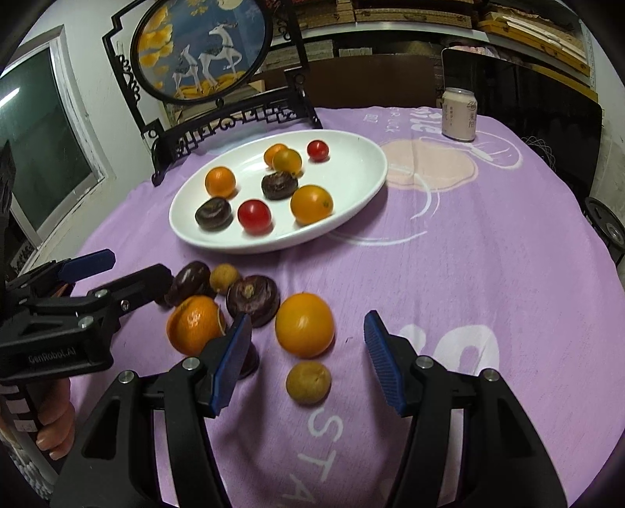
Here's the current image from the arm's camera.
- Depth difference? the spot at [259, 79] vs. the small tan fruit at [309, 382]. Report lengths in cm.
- 84.2 cm, approximately.
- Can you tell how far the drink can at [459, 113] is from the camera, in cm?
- That's 28.4 cm.
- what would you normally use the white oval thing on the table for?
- it's a plate, normally used for serving or holding food.
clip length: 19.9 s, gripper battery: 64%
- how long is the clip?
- 19.9 seconds
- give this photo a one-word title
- fruits
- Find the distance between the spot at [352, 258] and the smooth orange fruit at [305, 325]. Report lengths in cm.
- roughly 8.2 cm
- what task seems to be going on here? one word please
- sorting
